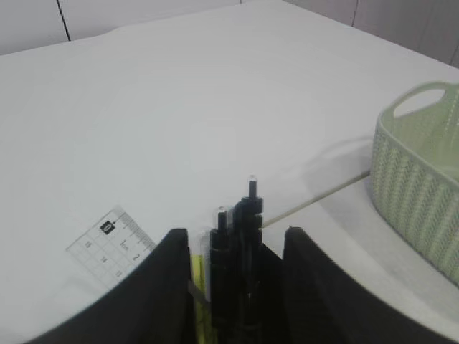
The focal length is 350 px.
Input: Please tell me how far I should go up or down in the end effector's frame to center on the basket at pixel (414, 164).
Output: 0.8 inches down
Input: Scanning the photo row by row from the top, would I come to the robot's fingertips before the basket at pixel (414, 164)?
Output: no
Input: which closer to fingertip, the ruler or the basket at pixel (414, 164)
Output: ruler
